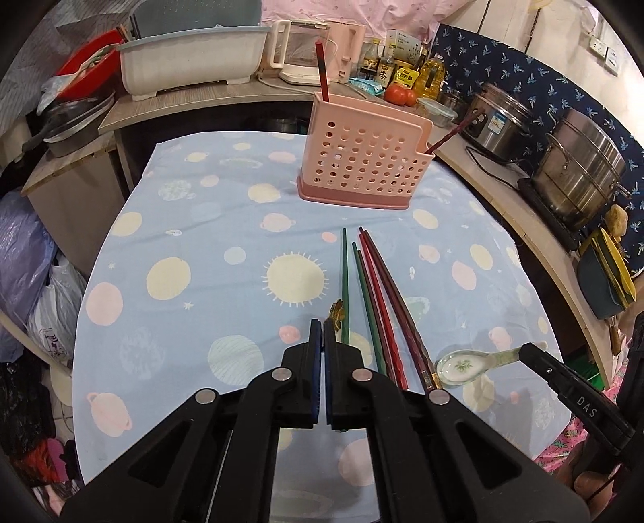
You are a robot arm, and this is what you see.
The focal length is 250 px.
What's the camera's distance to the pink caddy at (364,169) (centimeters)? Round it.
32 centimeters
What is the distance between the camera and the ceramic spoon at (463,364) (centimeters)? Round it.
23 centimeters
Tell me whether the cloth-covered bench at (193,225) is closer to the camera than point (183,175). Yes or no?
yes
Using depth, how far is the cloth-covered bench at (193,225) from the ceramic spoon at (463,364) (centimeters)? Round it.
36 centimeters
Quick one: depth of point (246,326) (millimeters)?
216 millimeters
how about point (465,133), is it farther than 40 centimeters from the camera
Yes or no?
yes
